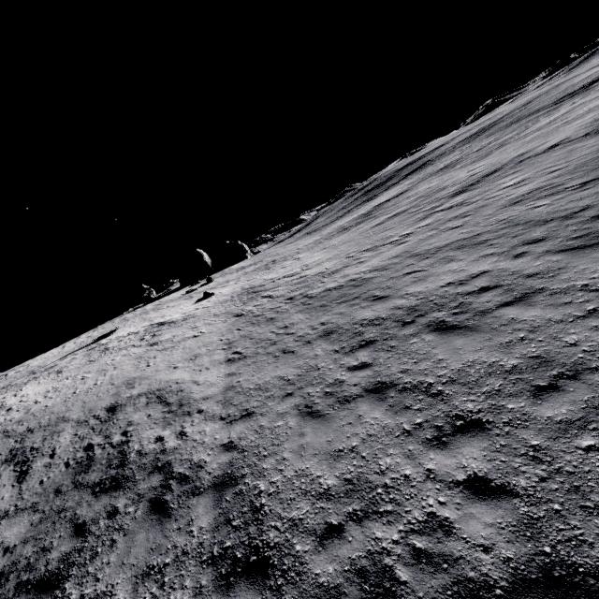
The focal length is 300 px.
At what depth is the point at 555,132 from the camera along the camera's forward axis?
22.1 meters

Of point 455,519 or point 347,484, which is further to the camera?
point 347,484

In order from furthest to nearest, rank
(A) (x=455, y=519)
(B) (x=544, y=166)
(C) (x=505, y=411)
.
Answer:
(B) (x=544, y=166) → (C) (x=505, y=411) → (A) (x=455, y=519)

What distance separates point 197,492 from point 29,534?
18.1 feet

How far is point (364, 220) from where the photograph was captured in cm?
3759

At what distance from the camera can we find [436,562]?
3703mm

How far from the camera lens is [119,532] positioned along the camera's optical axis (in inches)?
269

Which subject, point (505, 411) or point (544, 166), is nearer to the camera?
point (505, 411)

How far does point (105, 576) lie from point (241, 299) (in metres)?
19.8

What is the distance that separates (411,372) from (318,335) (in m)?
4.73

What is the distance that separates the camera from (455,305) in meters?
8.46

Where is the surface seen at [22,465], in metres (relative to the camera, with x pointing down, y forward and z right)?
(6.42, 11.57, -10.68)

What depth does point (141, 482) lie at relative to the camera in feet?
26.4

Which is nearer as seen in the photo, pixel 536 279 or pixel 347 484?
pixel 347 484

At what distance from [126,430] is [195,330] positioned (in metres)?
9.61

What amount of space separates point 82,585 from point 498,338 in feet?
32.5

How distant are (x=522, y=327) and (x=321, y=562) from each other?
5880 mm

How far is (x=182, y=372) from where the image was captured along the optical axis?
45.8 ft

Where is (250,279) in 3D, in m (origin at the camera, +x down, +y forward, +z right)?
(-2.44, 36.28, -5.95)

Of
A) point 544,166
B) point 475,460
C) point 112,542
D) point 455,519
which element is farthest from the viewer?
point 544,166

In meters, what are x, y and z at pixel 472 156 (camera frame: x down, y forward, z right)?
(-17.08, 35.84, 20.67)

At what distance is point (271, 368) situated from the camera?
10578mm

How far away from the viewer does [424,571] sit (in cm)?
368
